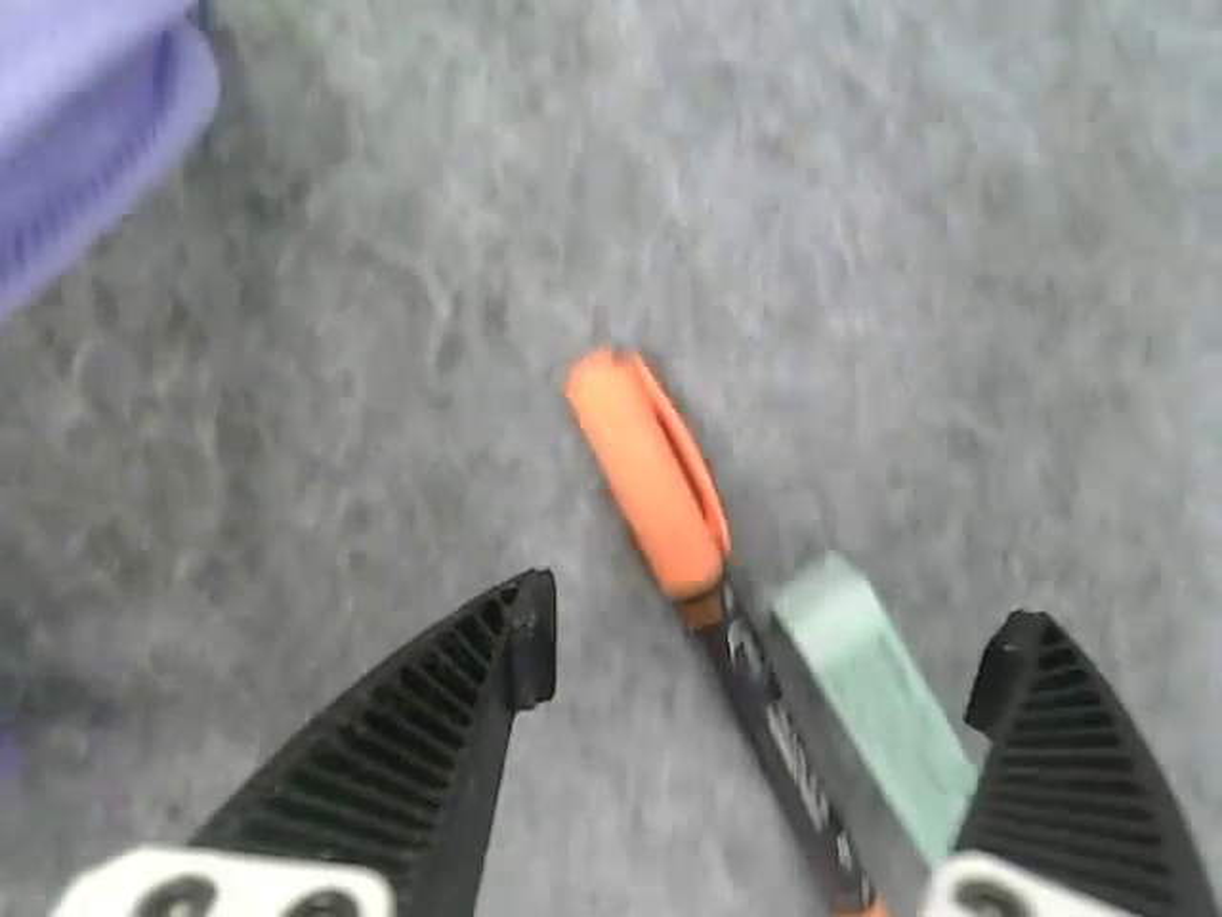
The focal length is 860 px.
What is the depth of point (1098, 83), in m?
0.161
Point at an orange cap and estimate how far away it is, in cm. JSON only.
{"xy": [646, 453], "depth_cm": 14.4}
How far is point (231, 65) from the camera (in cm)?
13.7
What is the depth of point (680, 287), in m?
0.153
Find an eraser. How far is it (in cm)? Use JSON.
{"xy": [837, 625], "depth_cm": 14.9}
